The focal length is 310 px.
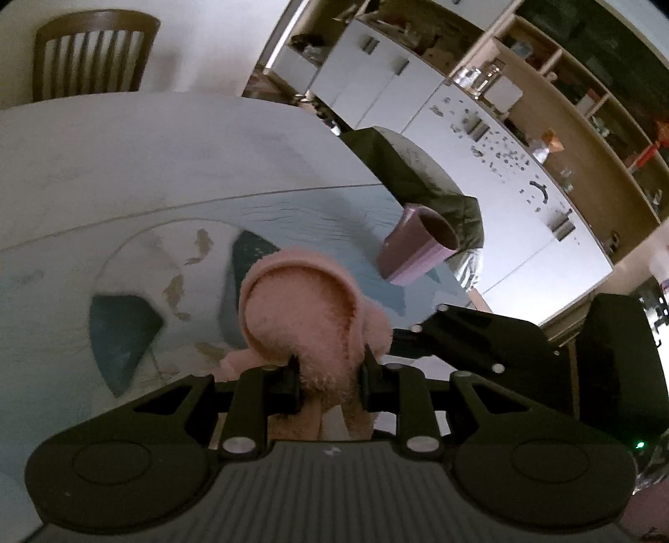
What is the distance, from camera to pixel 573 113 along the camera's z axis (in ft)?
4.385

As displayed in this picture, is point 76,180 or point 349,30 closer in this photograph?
point 76,180

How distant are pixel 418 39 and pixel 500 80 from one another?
2.444 ft

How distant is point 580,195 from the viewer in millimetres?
1535

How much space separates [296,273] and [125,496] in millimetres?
106

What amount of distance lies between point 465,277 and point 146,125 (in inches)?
28.45

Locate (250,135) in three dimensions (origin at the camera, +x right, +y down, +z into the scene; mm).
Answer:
(-137, -240, 474)

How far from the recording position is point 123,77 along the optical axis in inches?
29.39

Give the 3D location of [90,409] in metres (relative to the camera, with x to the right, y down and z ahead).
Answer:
(-0.180, 0.098, 0.166)

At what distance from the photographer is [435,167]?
75.7cm

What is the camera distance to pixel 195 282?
0.280m

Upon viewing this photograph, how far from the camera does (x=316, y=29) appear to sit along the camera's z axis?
2.265 m

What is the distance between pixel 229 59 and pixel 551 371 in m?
1.442

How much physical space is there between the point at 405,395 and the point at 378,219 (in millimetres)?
460

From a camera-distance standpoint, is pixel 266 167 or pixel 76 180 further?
pixel 266 167

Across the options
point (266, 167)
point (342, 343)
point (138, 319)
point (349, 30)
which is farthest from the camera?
point (349, 30)

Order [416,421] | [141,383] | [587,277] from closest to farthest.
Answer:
[416,421] < [141,383] < [587,277]

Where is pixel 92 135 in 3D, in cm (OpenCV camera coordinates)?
(-32.6, -19.5, 29.7)

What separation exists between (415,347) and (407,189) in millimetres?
646

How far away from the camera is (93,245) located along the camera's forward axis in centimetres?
23.5

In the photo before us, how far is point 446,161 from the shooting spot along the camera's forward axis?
1.874 metres

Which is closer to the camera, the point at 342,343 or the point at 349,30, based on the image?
the point at 342,343

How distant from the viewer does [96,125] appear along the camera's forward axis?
309mm
